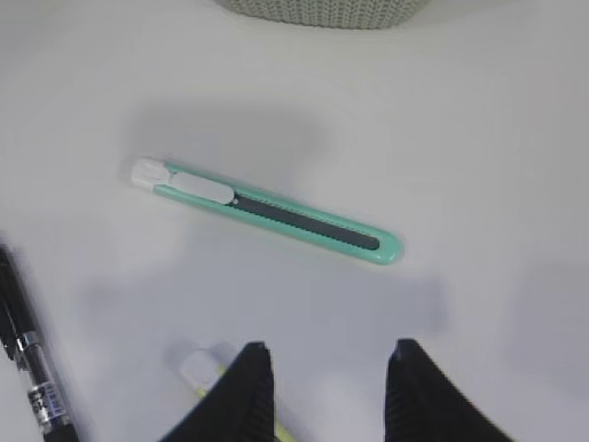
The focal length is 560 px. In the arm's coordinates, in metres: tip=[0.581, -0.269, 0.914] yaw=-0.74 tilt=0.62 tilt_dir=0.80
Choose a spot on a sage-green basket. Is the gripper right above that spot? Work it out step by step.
Sage-green basket: pixel (313, 6)
Going straight down, the gripper lands at: (315, 352)
Error right in the picture ~ 0.000 m
Error up in the picture ~ 0.165 m
Picture right, in the arm's axes = (cos(yaw), sin(yaw)) = (cos(-0.74), sin(-0.74)) = (0.738, -0.674)
Picture up, in the arm's axes = (-sin(yaw), cos(yaw)) = (0.674, 0.738)
Move = error right * picture right + error up * picture up = 0.000 * (0.738, -0.674) + 0.165 * (0.674, 0.738) = (0.111, 0.122) m
Target = tip + move = (0.581, -0.269) + (0.111, 0.122) = (0.692, -0.147) m
Distance to move = sqrt(0.111**2 + 0.122**2) = 0.165 m
Lined up (within 0.02 m)? 0.165 >= 0.02, so no
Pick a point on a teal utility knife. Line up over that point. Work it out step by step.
Teal utility knife: pixel (213, 192)
Going straight down, the gripper lands at: (315, 352)
Error right in the picture ~ -0.046 m
Error up in the picture ~ 0.073 m
Picture right, in the arm's axes = (cos(yaw), sin(yaw)) = (cos(-0.74), sin(-0.74)) = (0.738, -0.674)
Picture up, in the arm's axes = (-sin(yaw), cos(yaw)) = (0.674, 0.738)
Move = error right * picture right + error up * picture up = -0.046 * (0.738, -0.674) + 0.073 * (0.674, 0.738) = (0.015, 0.085) m
Target = tip + move = (0.581, -0.269) + (0.015, 0.085) = (0.596, -0.184) m
Distance to move = sqrt(0.015**2 + 0.085**2) = 0.086 m
Lined up already (within 0.02 m)? 0.086 >= 0.02, so no
